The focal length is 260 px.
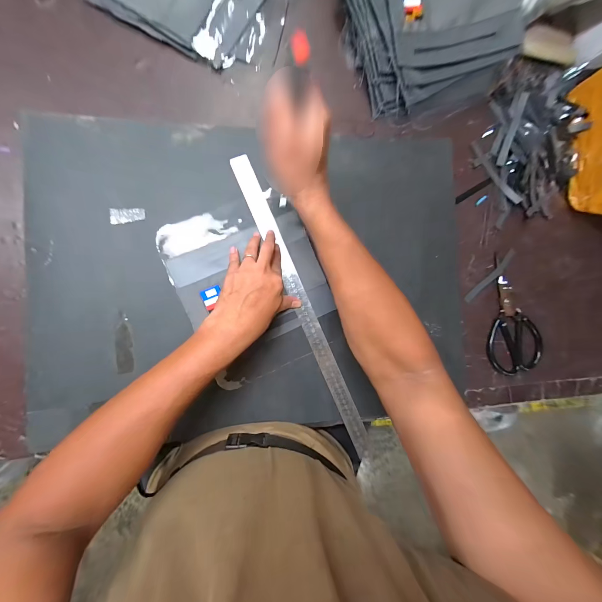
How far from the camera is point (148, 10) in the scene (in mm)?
395

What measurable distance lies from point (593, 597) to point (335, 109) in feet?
2.015

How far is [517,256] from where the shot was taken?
0.491 meters

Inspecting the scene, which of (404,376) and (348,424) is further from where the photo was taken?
(348,424)

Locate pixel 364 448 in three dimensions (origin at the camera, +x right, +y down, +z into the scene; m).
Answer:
(0.105, 0.243, 0.434)

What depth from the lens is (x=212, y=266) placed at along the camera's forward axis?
15.98 inches

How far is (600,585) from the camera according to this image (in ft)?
0.517

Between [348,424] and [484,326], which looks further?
[484,326]

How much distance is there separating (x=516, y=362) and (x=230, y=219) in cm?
57.0

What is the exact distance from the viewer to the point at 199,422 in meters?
0.395

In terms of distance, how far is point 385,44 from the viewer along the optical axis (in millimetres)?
420

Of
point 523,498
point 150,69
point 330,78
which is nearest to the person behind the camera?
point 523,498

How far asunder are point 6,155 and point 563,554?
721mm

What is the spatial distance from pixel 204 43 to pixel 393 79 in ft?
1.006

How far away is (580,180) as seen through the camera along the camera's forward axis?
0.488m

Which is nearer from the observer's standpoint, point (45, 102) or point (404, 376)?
point (404, 376)

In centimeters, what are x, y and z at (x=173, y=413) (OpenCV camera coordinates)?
(-13.7, 12.1, 28.2)

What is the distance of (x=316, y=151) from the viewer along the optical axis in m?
0.285

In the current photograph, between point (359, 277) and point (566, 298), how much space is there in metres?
0.502

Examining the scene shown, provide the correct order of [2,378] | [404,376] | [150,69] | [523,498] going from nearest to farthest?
[523,498]
[404,376]
[2,378]
[150,69]

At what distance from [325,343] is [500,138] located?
1.662 feet

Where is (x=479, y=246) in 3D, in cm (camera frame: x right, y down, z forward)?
(33.0, -10.1, 48.5)

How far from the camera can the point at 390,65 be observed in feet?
1.397
